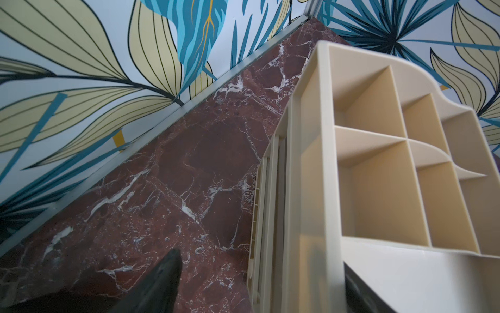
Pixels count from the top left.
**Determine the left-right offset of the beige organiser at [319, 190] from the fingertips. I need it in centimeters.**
Roughly 3.4 cm to the right for the beige organiser at [319, 190].

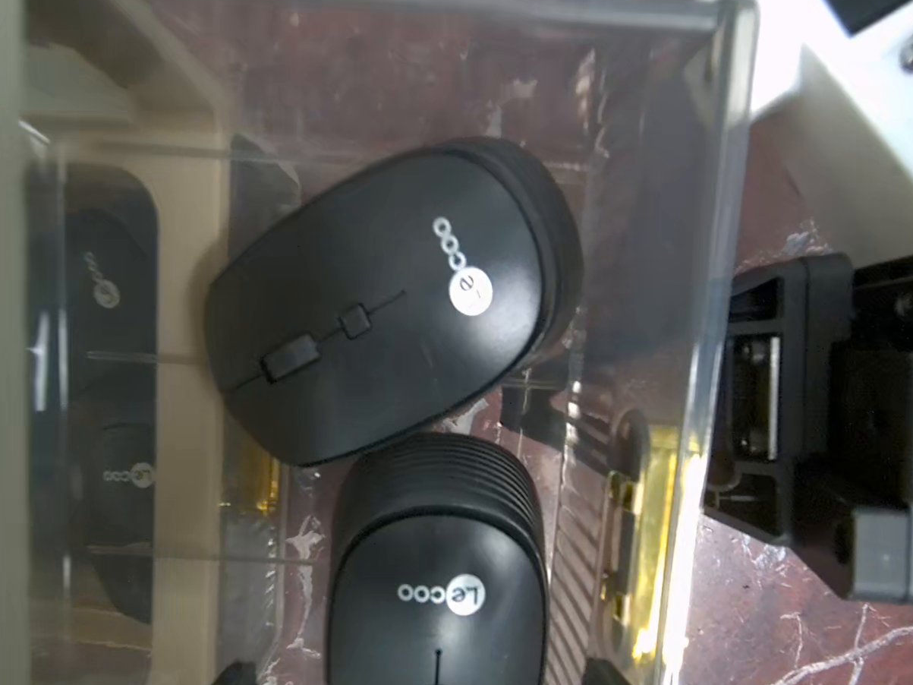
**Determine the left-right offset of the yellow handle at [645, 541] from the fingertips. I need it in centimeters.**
Roughly 4.7 cm to the right for the yellow handle at [645, 541].

